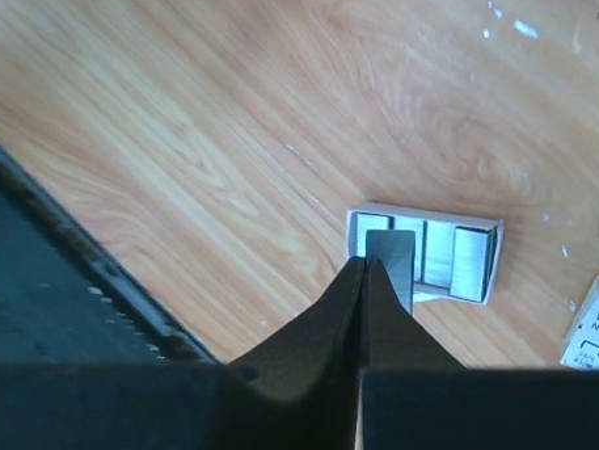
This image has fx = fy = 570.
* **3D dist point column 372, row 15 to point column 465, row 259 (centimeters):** 9.6
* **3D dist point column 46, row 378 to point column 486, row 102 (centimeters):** 18.2
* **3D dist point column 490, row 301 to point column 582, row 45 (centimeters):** 10.0
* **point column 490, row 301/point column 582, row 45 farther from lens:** point column 490, row 301
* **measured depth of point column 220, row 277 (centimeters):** 27.9
